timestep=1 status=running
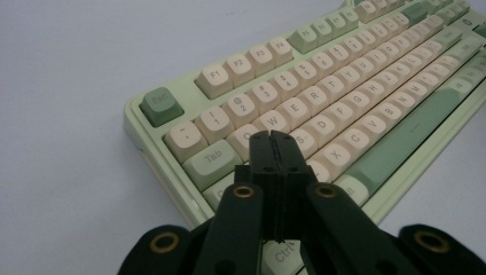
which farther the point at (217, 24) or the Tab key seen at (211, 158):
the point at (217, 24)
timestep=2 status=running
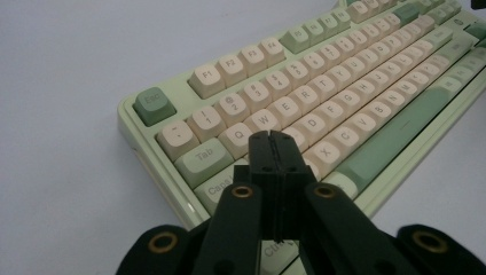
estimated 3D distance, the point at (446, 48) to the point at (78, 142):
30.7 cm
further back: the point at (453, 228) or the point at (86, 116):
the point at (86, 116)
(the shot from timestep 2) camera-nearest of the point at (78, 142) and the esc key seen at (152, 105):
the esc key seen at (152, 105)
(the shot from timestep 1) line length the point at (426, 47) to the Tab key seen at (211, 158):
21.3 cm
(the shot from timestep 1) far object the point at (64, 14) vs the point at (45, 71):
the point at (64, 14)
